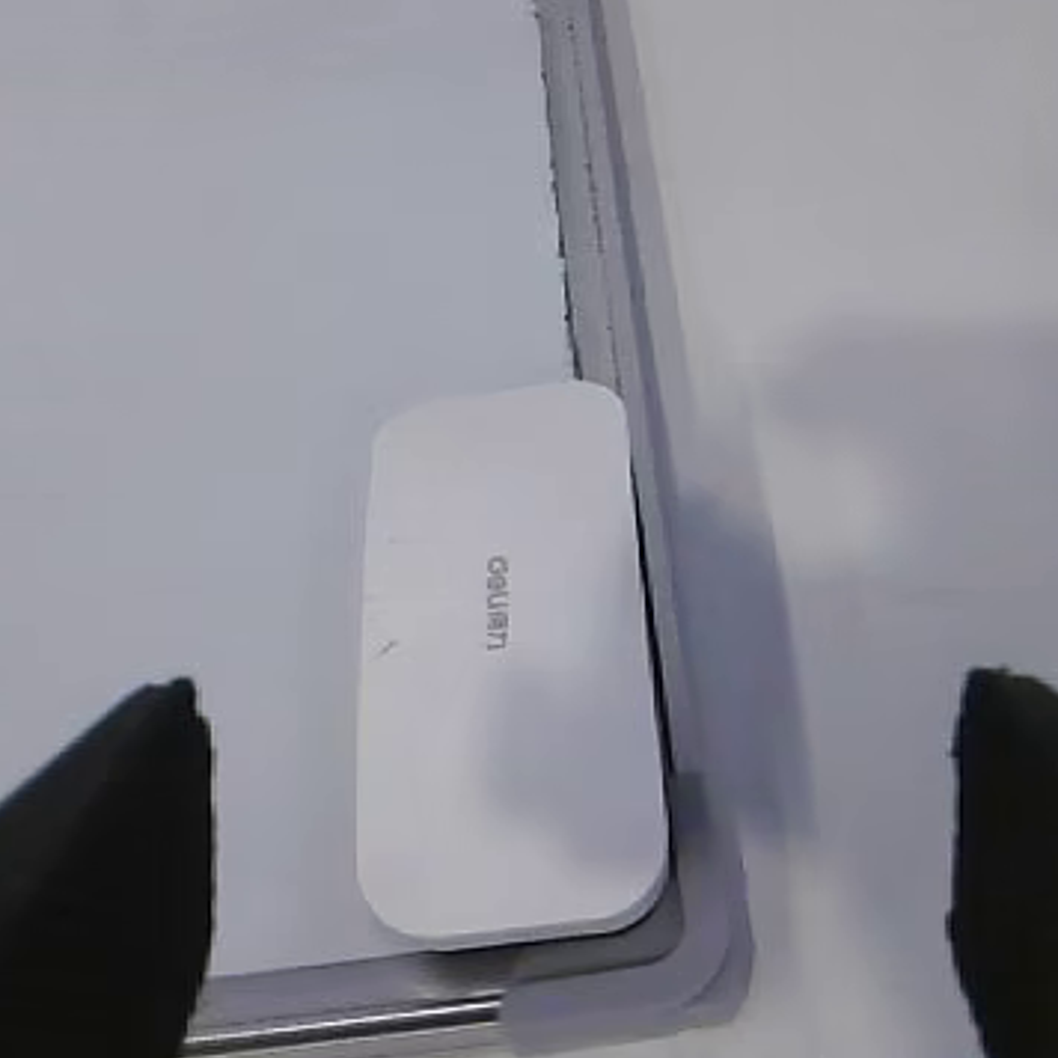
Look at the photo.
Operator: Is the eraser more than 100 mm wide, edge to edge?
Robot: No
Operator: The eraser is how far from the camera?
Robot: 301 mm
